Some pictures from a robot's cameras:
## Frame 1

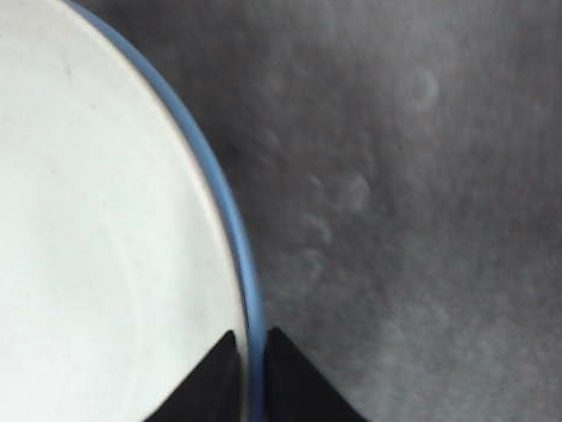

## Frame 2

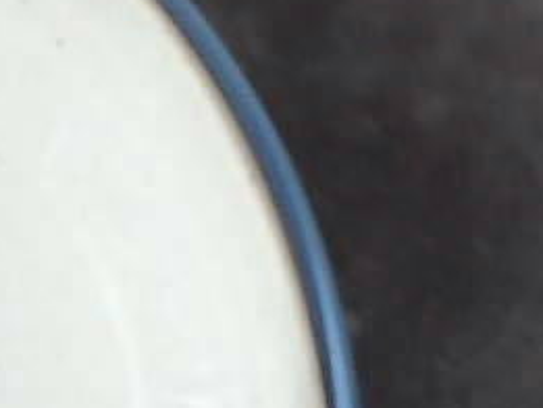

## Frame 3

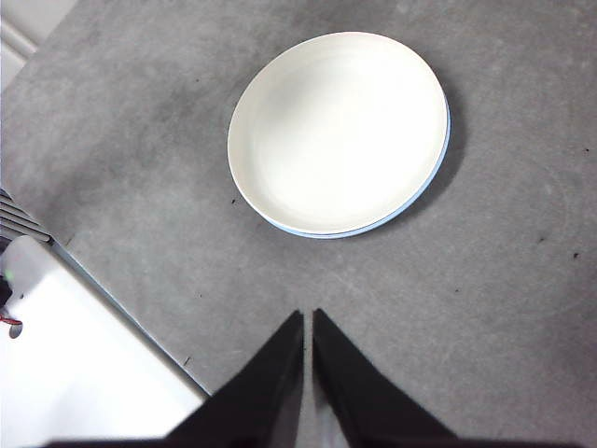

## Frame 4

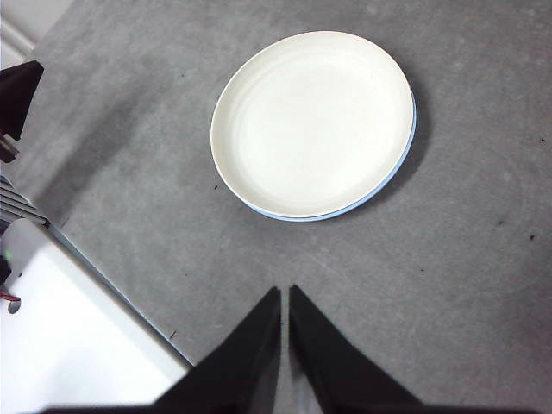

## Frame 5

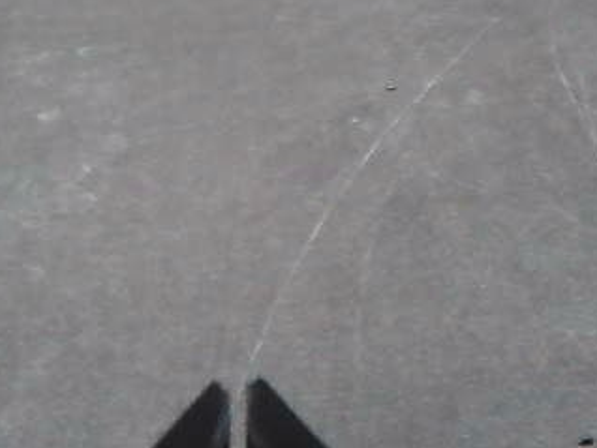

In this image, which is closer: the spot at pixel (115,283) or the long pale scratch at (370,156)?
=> the spot at pixel (115,283)
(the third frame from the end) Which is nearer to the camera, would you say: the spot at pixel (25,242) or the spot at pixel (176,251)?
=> the spot at pixel (176,251)
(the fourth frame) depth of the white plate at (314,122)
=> 40.8 cm
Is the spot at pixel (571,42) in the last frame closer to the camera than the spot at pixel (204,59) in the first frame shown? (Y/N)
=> N
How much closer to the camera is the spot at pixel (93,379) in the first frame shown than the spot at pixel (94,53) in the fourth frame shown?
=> 44.6 cm
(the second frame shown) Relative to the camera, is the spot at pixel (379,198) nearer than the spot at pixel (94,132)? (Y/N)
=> N
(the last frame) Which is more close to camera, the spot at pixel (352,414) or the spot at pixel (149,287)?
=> the spot at pixel (352,414)
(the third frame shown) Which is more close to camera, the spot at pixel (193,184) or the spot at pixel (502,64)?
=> the spot at pixel (502,64)
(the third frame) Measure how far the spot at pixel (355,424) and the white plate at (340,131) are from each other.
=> 36.1 cm
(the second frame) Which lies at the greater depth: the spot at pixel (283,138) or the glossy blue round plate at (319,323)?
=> the spot at pixel (283,138)
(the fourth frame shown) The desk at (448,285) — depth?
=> 31.5 cm
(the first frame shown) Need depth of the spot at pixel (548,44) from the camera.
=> 18.7 cm
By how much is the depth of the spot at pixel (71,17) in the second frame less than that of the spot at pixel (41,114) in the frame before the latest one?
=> 43.5 cm
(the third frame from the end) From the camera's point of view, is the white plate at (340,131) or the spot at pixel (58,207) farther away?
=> the spot at pixel (58,207)
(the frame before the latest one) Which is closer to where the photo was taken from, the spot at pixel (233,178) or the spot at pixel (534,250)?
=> the spot at pixel (534,250)
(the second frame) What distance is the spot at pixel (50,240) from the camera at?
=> 15.9 cm
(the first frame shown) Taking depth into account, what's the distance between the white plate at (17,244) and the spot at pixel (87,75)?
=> 5.5 cm
